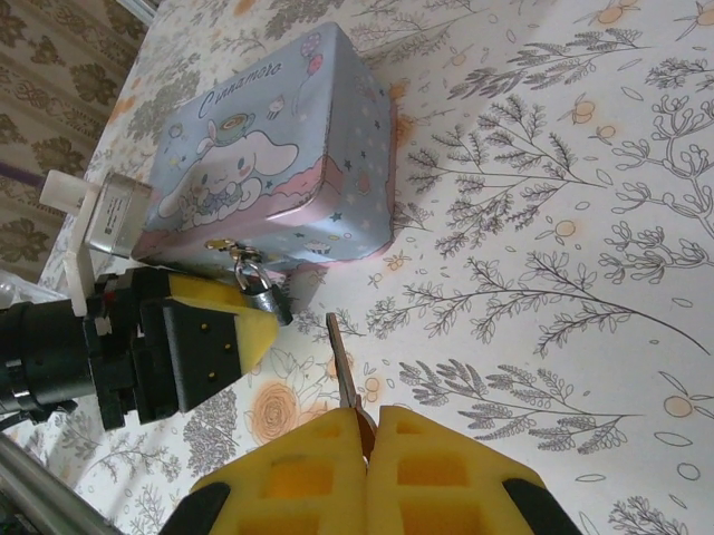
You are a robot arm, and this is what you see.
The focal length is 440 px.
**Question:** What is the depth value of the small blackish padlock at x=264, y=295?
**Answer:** ~27.9 centimeters

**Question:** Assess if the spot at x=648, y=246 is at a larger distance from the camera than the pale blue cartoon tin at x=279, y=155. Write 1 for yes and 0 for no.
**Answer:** 0

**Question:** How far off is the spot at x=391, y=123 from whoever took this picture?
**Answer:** ~29.4 centimeters

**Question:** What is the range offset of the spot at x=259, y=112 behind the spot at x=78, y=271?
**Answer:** ~5.0 centimeters

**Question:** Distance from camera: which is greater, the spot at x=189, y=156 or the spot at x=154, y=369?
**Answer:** The spot at x=189, y=156

